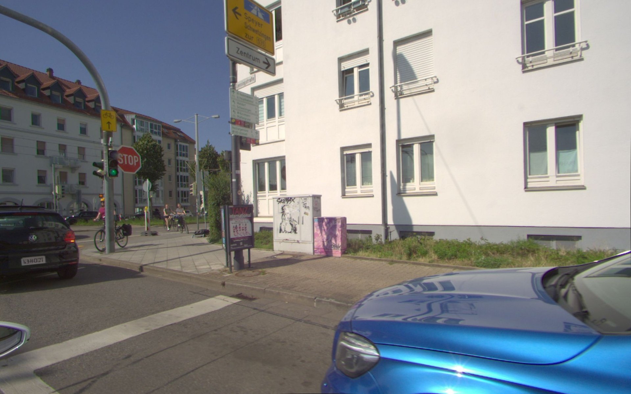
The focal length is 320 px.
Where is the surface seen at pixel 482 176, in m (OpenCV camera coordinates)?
(4.26, -0.65, 8.26)

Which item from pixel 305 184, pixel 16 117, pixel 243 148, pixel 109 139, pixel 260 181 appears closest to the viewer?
pixel 243 148

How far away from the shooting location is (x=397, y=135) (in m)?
9.45

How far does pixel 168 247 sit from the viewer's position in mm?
10982

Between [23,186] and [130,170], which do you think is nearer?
[130,170]

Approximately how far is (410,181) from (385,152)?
113cm

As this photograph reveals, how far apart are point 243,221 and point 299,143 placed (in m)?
5.29

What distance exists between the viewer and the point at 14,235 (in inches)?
223

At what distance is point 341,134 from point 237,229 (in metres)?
5.25

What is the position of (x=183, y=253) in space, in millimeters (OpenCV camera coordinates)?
(-3785, 1394, 9205)

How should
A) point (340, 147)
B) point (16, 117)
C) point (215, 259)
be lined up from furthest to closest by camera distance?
point (16, 117) > point (340, 147) > point (215, 259)

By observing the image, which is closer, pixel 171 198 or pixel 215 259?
pixel 215 259

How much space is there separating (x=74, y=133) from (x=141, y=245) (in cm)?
4193

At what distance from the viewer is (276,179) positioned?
14.0 m

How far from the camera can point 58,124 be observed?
136 feet

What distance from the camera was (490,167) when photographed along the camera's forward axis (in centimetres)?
815

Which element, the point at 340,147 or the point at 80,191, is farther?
the point at 80,191

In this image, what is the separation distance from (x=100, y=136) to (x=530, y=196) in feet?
177

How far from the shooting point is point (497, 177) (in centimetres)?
806

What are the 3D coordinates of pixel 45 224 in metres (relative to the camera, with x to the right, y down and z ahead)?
(-5.91, 0.45, 7.05)

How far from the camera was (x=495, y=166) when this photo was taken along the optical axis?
8.09 meters

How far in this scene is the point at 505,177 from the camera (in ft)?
26.1

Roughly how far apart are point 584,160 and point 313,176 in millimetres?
7283
